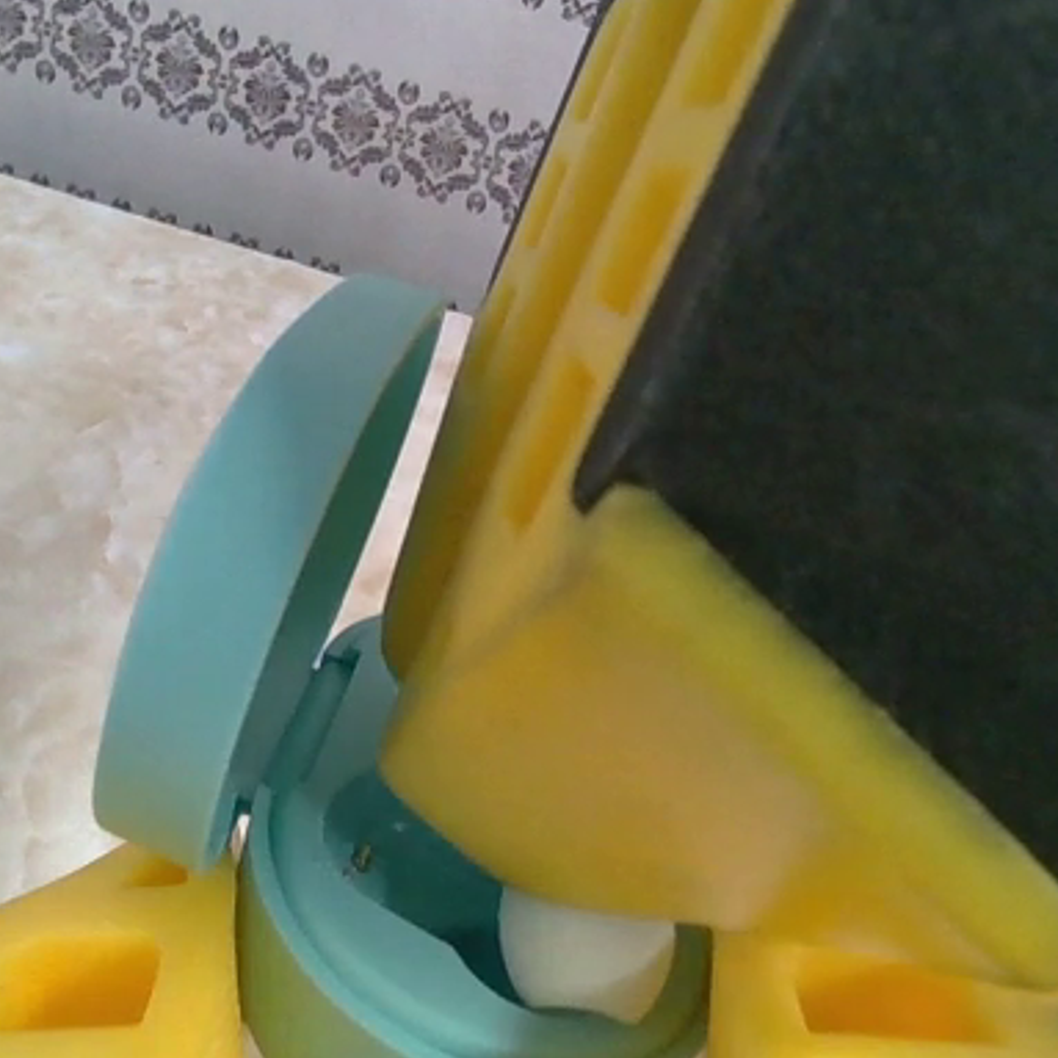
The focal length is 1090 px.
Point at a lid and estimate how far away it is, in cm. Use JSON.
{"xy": [274, 515], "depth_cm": 6.6}
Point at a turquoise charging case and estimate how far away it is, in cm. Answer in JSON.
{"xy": [385, 1015], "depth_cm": 7.1}
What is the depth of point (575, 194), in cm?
8.0
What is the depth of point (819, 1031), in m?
0.067
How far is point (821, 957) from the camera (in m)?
0.070
